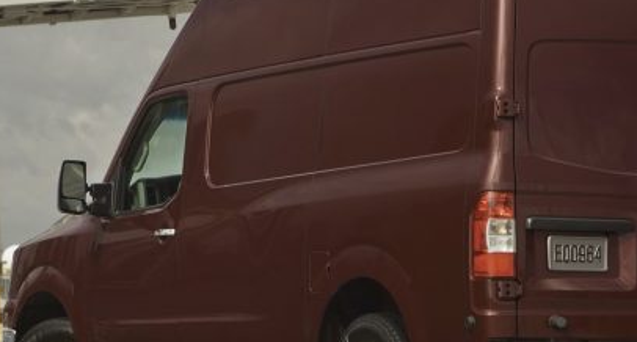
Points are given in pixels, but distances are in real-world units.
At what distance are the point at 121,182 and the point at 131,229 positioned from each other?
14.6 inches

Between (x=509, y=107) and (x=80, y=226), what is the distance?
4040 millimetres

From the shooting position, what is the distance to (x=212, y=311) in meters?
11.4

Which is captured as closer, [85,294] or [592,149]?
[592,149]

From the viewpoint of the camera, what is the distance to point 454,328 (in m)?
9.53

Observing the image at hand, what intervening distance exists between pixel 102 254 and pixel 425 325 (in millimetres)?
3228

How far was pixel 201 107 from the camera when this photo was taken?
1159 centimetres

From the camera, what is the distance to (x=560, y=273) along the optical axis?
9.51 meters

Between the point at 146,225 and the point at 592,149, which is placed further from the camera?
the point at 146,225

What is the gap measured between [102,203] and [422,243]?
3.14 m

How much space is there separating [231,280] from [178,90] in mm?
1282

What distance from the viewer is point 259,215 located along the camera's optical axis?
433 inches

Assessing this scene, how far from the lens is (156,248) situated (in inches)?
467

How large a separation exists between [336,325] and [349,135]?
38.5 inches

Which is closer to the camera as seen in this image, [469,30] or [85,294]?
[469,30]

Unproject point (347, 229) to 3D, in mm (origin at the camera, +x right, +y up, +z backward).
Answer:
(144, -291, -10292)

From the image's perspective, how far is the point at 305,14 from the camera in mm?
10907

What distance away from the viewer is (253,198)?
11066mm

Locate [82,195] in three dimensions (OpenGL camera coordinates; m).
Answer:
(-1.40, -0.14, -12.40)

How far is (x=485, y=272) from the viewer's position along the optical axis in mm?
9380

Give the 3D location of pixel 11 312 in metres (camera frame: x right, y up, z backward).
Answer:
(-1.94, -0.90, -13.26)
